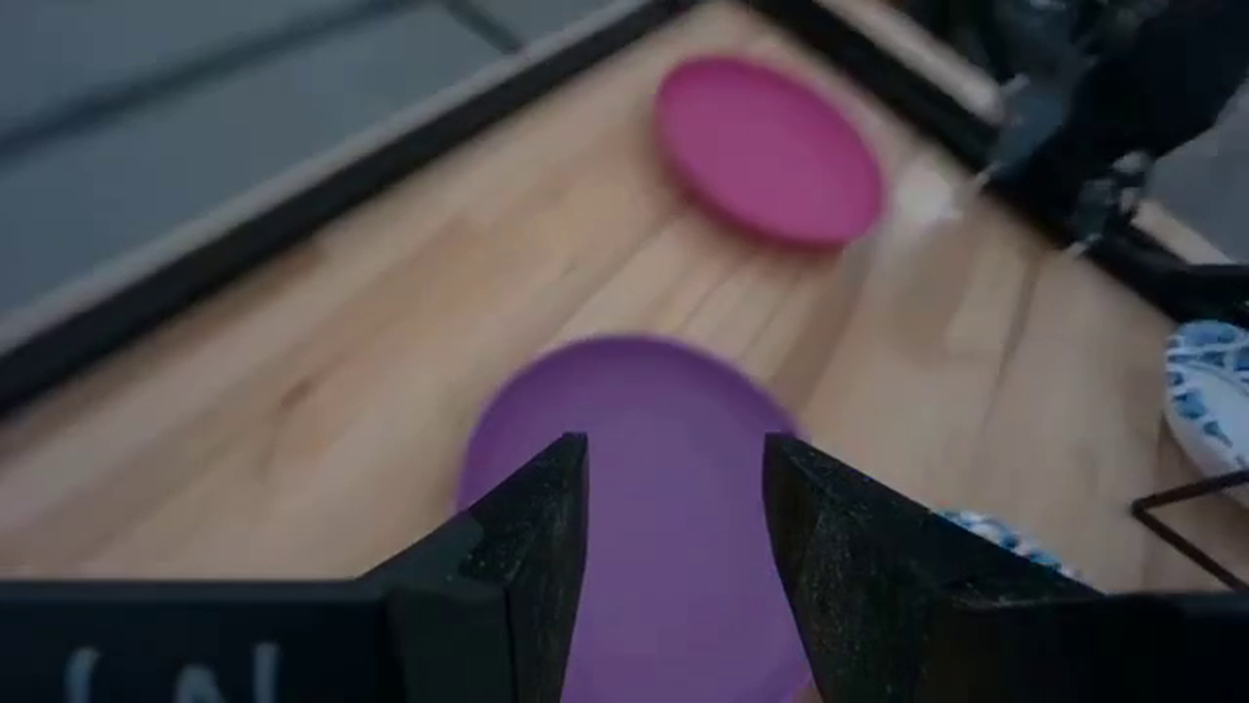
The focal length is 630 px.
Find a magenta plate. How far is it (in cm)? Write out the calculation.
Pixel: (769, 155)
Edge pixels: (660, 91), (879, 216)
Apparent size = sqrt((879 - 660)^2 + (216 - 91)^2) = 252 px
Physical size ≈ 19.3 cm
Depth = focal length * physical size / apparent size = 630 * 19.3 / 252 = 48.2 cm
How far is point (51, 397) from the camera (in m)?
0.27
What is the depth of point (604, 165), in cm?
44.9
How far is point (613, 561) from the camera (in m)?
0.30
